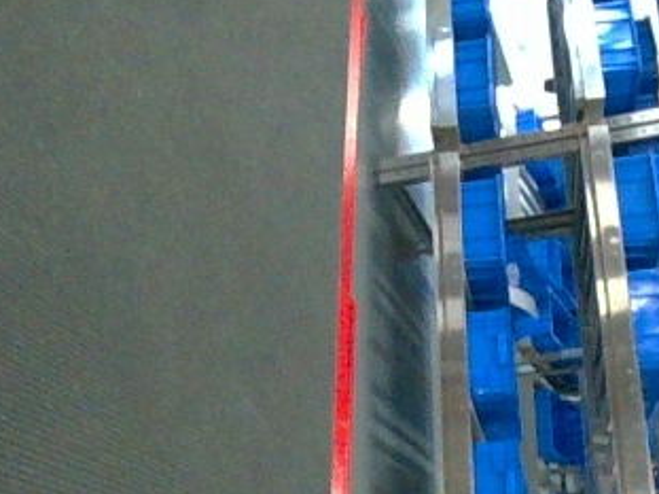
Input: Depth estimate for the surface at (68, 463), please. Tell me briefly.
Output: Somewhere near 305 millimeters.
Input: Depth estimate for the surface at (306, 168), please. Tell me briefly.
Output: Somewhere near 590 millimeters.
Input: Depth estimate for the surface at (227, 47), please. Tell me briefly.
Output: Somewhere near 506 millimeters.
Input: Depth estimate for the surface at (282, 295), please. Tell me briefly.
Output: Somewhere near 513 millimeters.
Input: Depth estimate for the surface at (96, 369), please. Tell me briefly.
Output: Somewhere near 330 millimeters.
